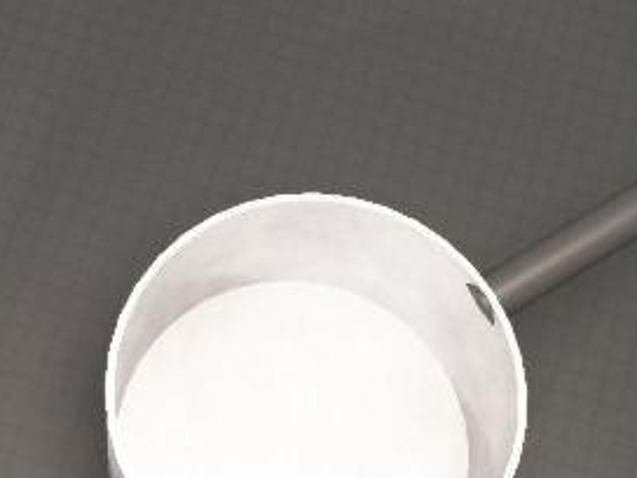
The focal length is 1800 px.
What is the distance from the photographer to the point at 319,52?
887 mm

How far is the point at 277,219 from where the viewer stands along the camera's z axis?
0.768 meters

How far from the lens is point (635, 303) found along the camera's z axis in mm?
859

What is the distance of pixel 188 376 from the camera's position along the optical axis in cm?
81.4

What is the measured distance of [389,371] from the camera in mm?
827
